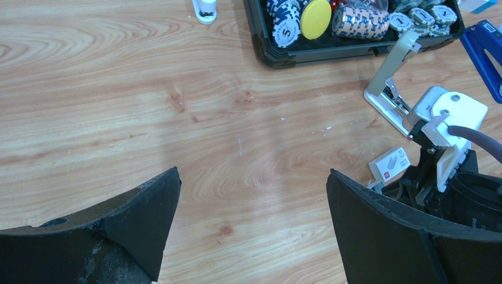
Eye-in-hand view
If the hand keeps moving straight where it points, how far until the fingertips are level with the white poker chip near (401, 23)?
Options: 29.8 cm | 94.2 cm | 167.4 cm | 53.0 cm
29.8 cm
how far left-right is the white poker chip near (401, 23) relative to the hand
Options: right: 21.8 cm | left: 21.8 cm
right: 21.8 cm
